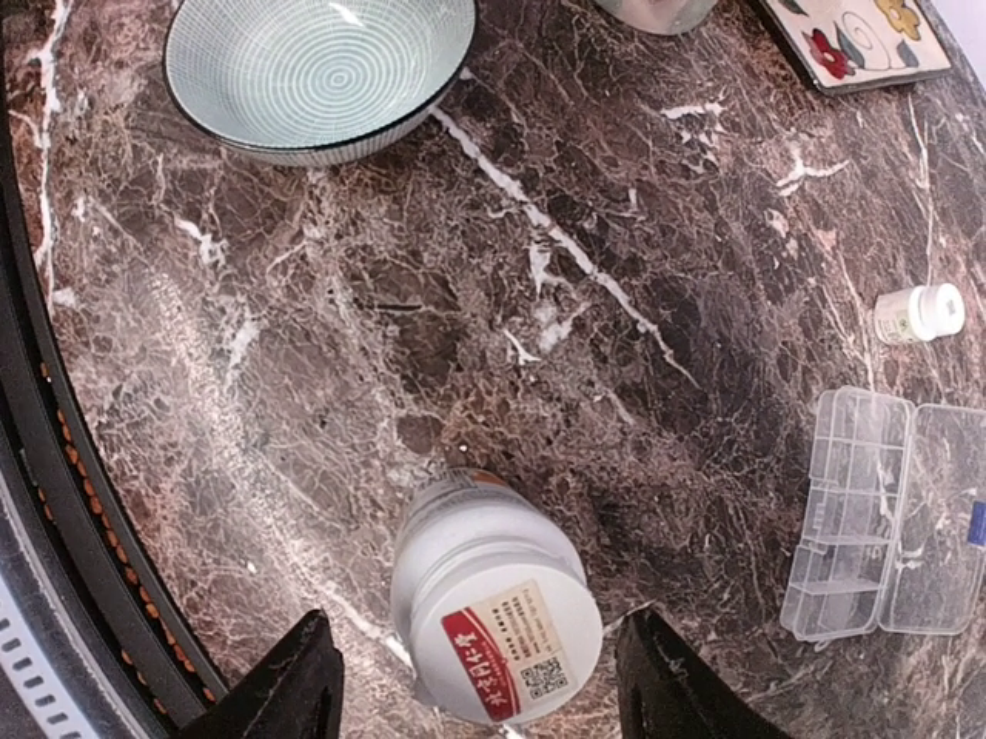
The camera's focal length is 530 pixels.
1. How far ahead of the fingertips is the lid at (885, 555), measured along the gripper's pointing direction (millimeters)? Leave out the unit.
100
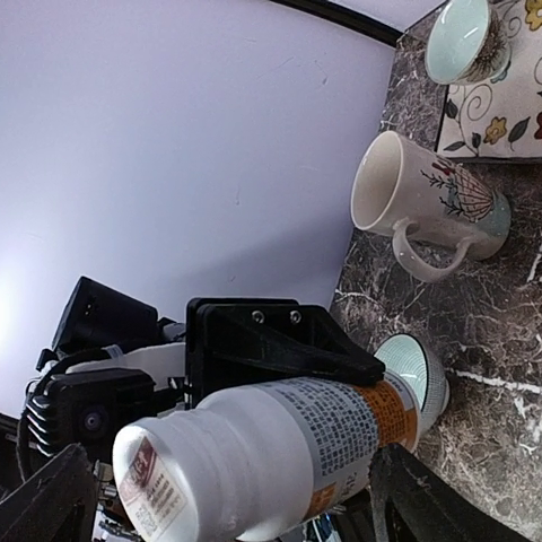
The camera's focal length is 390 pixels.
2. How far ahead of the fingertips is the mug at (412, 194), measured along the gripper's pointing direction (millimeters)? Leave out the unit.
212
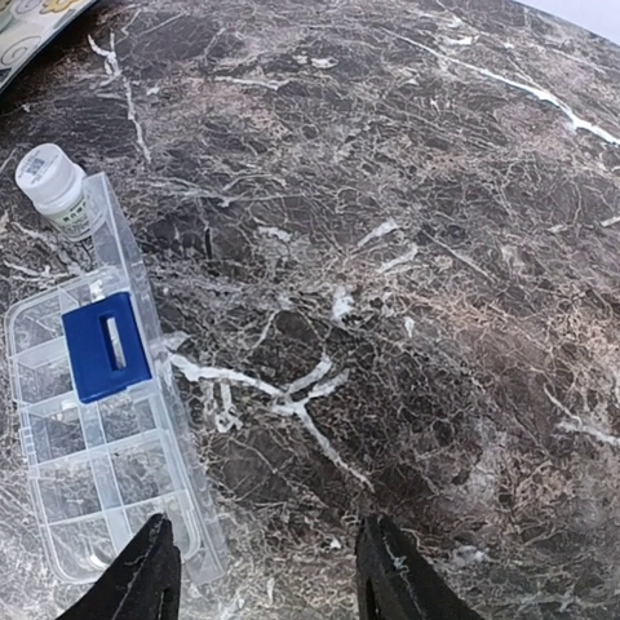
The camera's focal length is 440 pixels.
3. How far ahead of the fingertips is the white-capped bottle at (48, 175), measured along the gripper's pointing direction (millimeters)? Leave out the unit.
117
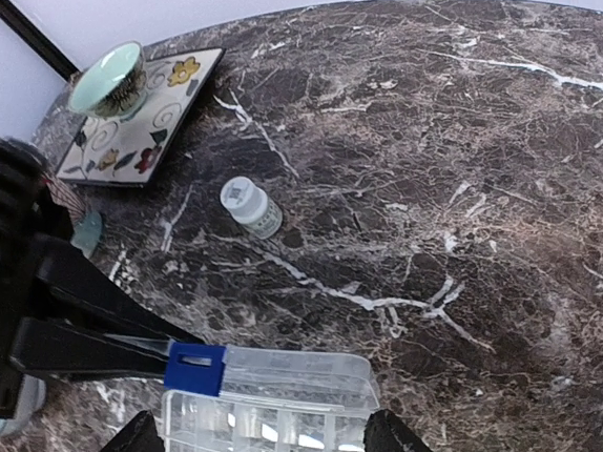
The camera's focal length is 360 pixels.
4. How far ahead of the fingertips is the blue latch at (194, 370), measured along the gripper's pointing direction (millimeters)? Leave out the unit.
34
